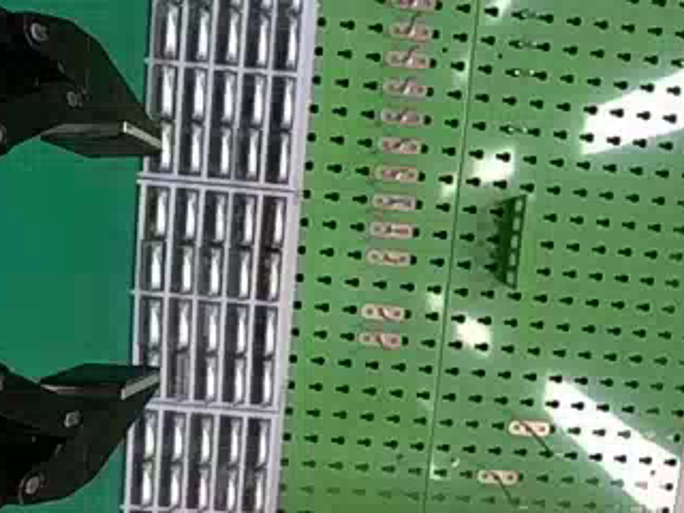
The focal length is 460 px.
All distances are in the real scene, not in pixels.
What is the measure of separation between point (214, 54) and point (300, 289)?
1.321 feet

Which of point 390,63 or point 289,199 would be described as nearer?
point 289,199

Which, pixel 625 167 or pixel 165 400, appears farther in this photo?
pixel 625 167

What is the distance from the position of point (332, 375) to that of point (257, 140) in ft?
1.435

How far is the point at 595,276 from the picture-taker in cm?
84.8

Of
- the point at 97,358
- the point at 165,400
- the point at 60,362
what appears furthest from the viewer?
the point at 165,400

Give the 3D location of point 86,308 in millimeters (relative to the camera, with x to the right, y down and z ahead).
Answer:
(-317, 65, 581)

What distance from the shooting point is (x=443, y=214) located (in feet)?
2.708

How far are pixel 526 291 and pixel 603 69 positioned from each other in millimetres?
421

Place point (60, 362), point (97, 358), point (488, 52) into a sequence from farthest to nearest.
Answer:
1. point (488, 52)
2. point (97, 358)
3. point (60, 362)

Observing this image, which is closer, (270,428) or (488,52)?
(270,428)

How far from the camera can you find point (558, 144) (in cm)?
81.5

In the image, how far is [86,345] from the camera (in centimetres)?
58.6

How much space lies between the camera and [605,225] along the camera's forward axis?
840mm

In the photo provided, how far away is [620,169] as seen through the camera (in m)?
0.817

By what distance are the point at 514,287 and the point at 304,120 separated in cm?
44.4

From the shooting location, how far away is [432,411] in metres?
0.851

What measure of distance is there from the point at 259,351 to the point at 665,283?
0.746 metres

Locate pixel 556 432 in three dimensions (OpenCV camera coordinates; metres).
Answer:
(0.406, 0.334, 0.850)

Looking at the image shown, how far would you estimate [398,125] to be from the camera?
81.5 centimetres

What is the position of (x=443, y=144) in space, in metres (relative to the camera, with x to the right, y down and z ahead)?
(0.181, -0.200, 0.817)

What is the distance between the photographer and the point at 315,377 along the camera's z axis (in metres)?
0.847

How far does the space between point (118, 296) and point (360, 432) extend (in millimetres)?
485
